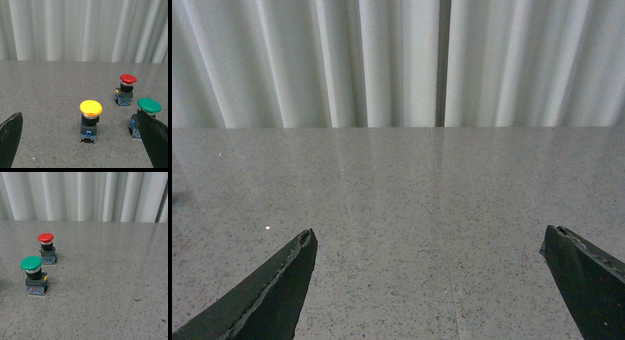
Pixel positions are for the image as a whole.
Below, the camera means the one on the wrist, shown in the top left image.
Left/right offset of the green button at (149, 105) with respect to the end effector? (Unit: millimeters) That's 141 mm right.
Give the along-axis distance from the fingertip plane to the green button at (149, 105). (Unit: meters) I'd say 0.12 m.
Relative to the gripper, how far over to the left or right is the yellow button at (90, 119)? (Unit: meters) It comes to 0.03 m right.
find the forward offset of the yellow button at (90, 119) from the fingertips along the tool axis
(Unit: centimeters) 10 cm forward.
